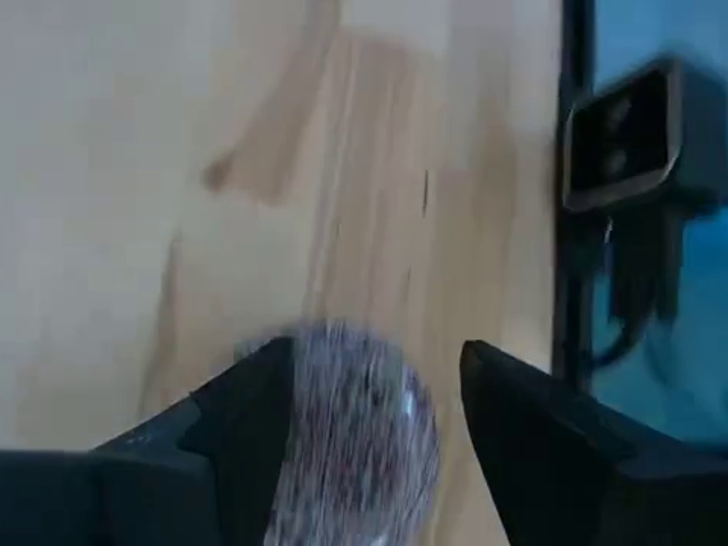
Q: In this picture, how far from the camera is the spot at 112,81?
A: About 152 millimeters from the camera.
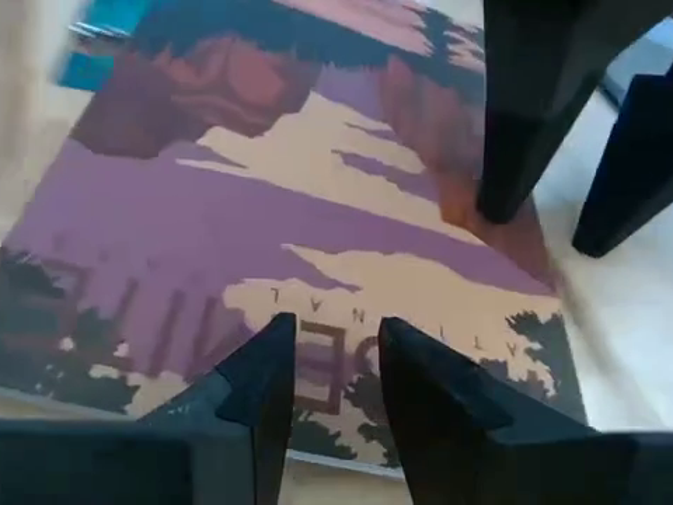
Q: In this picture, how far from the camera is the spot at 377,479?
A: About 107 millimeters from the camera.
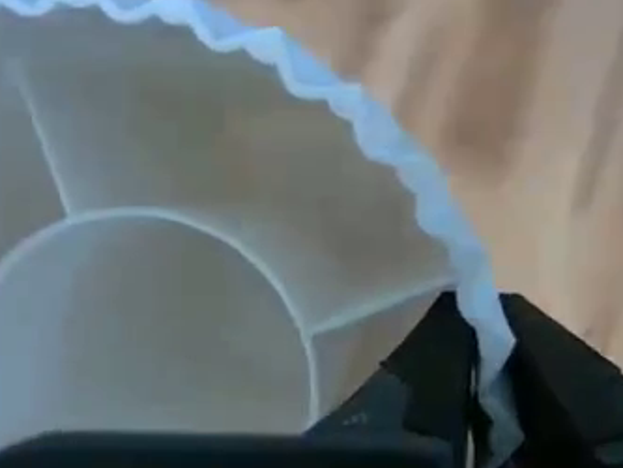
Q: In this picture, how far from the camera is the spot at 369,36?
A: About 345 millimeters from the camera.
